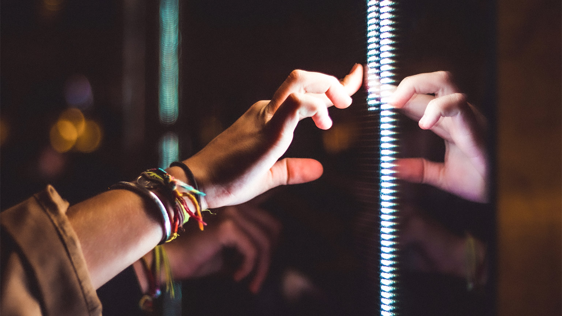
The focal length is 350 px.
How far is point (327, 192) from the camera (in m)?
0.311
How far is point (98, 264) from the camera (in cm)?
26.0
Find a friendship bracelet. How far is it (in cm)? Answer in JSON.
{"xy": [170, 195], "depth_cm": 28.3}
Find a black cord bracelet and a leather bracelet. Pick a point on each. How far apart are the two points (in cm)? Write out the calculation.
Black cord bracelet: pixel (188, 177), depth ~ 29.7 cm
Leather bracelet: pixel (152, 199), depth ~ 27.7 cm
Offset across the image ~ 3.0 cm
Depth offset = 29.7 - 27.7 = 2.0 cm
Total distance = sqrt(offset across the image**2 + depth offset**2) = sqrt(3.0**2 + 2.0**2) = 3.6 cm
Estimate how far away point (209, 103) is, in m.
0.414
